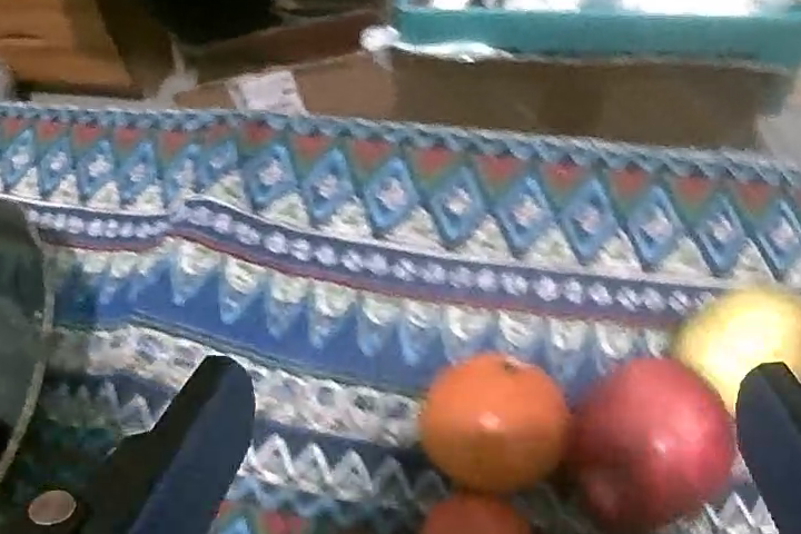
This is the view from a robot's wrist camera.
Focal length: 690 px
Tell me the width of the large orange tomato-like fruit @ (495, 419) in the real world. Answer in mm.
60 mm

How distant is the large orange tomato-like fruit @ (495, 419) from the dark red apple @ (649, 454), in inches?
2.4 in

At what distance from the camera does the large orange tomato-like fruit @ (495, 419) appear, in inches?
10.3 in

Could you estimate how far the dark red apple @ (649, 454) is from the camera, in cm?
24.3 cm

